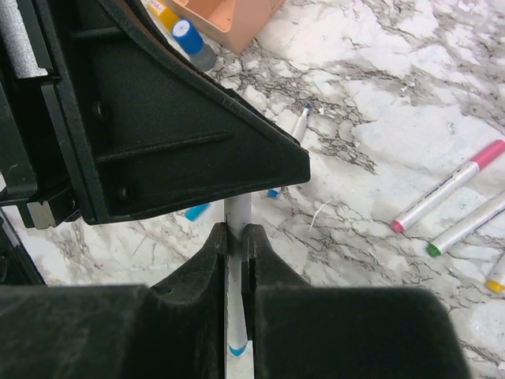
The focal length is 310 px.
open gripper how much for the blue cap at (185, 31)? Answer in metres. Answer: 0.026 m
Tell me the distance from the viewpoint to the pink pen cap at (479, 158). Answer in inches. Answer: Looks like 11.0 in.
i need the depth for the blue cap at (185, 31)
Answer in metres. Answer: That's 0.351 m.
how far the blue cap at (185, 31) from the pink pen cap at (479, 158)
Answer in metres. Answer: Straight line: 0.329 m.
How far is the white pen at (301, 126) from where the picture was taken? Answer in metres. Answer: Depth: 0.343 m.
